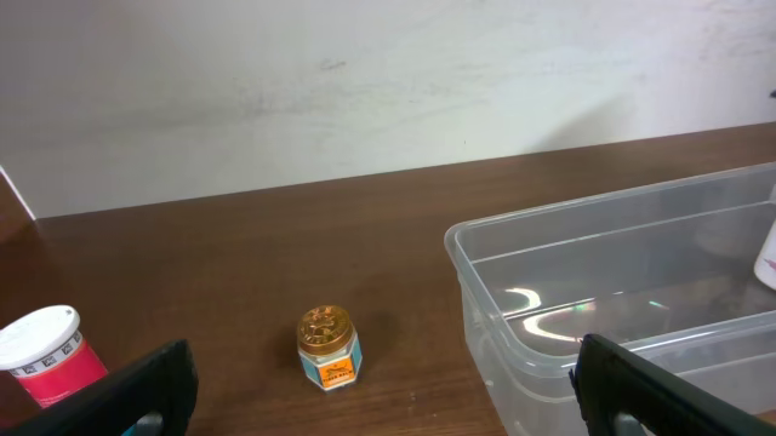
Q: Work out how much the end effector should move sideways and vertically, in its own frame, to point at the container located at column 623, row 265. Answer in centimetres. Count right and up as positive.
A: +19.5, -10.5
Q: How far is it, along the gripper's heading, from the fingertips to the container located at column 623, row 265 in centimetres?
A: 20.3
